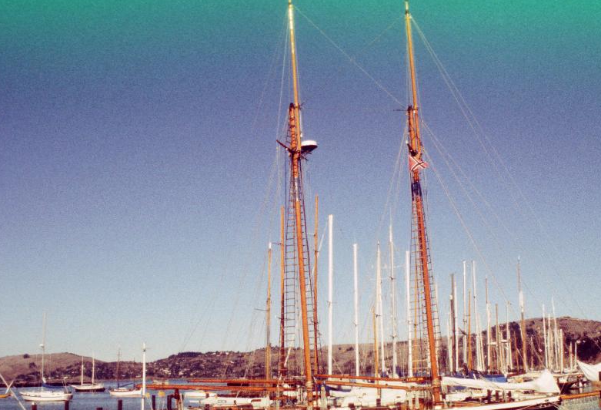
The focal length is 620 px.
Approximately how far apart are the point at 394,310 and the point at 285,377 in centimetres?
2338

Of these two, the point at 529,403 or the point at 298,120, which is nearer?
the point at 529,403

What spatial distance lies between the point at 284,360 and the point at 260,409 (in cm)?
449

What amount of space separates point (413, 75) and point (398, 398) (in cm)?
2667

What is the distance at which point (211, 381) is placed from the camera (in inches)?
1718

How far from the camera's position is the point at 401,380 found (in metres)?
42.1

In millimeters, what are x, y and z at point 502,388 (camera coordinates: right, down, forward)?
(13412, 12223, 41168)

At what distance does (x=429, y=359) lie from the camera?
140 feet

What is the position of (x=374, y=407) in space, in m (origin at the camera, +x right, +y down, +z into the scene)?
(5.58, 15.32, 46.47)

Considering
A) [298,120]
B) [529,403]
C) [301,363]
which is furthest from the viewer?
[301,363]

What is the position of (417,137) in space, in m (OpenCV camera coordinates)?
(8.48, -4.79, 45.89)

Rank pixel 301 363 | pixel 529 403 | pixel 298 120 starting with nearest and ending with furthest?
pixel 529 403, pixel 298 120, pixel 301 363

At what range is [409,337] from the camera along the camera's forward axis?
213ft

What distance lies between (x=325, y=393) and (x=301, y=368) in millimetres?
8408

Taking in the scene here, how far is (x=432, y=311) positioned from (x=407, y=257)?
112 feet

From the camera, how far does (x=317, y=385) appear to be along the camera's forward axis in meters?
46.1

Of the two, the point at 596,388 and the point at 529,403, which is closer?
the point at 529,403

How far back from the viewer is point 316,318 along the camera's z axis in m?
51.6

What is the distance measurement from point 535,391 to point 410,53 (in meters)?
26.4

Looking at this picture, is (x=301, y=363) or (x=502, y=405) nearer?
(x=502, y=405)

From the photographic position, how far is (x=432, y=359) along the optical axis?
4104 centimetres

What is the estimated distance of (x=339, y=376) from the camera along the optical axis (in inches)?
1715

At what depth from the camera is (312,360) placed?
4927 centimetres
